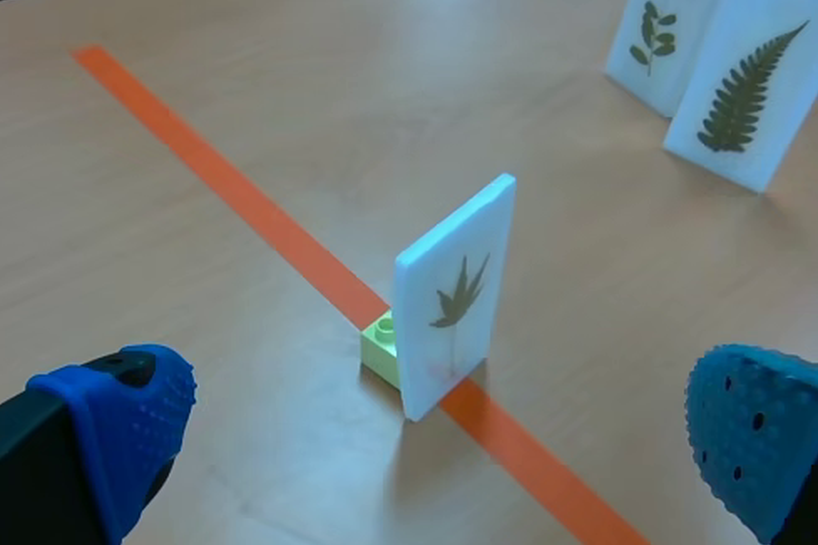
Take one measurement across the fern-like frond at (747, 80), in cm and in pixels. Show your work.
Actual span ≈ 2.2 cm
Edges: (729, 72), (767, 89)
Span in the image = sqrt((767 - 729)^2 + (89 - 72)^2) = 42 px
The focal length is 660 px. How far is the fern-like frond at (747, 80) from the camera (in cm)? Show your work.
Depth = focal length * actual span / span in the image = 660 * 2.2 / 42 = 34.6 cm
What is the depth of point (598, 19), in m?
0.49
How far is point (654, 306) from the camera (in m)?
0.31
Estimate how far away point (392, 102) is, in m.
0.40
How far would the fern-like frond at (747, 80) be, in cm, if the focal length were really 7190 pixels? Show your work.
Depth = focal length * actual span / span in the image = 7190 * 2.2 / 42 = 376.6 cm
